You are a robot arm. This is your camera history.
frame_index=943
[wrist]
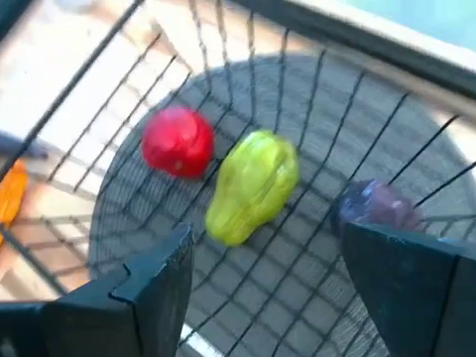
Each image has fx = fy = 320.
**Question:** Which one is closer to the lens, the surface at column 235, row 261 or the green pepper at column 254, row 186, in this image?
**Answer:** Comparing the surface at column 235, row 261 with the green pepper at column 254, row 186, the nearer to the camera is the green pepper at column 254, row 186.

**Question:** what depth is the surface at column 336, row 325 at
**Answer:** From the lens, the surface at column 336, row 325 is about 10.9 inches away.

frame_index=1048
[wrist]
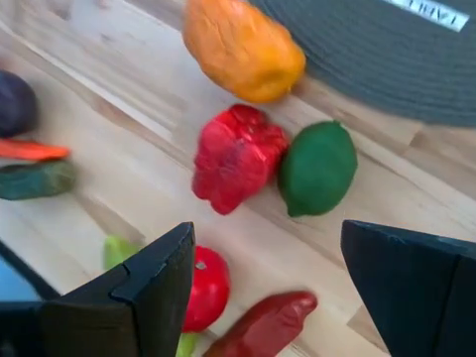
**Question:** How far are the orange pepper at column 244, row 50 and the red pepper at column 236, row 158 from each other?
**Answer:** Between the orange pepper at column 244, row 50 and the red pepper at column 236, row 158, the distance is 2.7 inches.

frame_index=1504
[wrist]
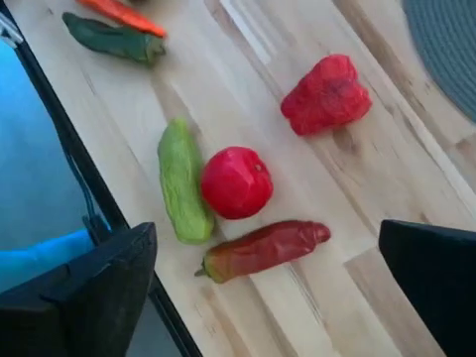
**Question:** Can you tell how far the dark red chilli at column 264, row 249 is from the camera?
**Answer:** Relative to the camera, the dark red chilli at column 264, row 249 sits at a depth of 11.8 inches.

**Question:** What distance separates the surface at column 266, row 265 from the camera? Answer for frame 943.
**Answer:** The z-distance from the camera to the surface at column 266, row 265 is 11.9 inches.

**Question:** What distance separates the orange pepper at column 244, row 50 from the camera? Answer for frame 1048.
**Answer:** The range from the camera to the orange pepper at column 244, row 50 is 8.0 inches.

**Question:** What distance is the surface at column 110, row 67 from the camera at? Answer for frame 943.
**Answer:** Seen from the camera, the surface at column 110, row 67 lies at a depth of 15.5 inches.

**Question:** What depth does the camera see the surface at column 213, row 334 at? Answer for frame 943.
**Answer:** Along the camera's viewing axis, the surface at column 213, row 334 is 11.6 inches out.

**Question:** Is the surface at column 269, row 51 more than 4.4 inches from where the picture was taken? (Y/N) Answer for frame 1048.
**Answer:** Y

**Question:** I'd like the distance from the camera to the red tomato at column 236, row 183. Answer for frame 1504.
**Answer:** The red tomato at column 236, row 183 appears at a camera distance of 10.9 inches.

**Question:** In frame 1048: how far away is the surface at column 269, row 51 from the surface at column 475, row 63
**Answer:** The 3D distance between the surface at column 475, row 63 and the surface at column 269, row 51 comes to 5.2 inches.

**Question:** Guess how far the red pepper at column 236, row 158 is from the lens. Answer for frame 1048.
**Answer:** Looking through the camera, the red pepper at column 236, row 158 is about 8.2 inches away.

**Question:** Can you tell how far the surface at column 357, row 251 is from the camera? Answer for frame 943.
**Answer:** The depth of the surface at column 357, row 251 is 3.6 inches.

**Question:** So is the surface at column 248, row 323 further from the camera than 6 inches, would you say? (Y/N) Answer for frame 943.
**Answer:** Y

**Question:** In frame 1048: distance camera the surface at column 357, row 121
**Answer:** Looking through the camera, the surface at column 357, row 121 is about 9.1 inches away.

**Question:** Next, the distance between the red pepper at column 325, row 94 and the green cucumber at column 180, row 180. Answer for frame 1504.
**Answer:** A straight line from the red pepper at column 325, row 94 to the green cucumber at column 180, row 180 would be 6.1 inches long.

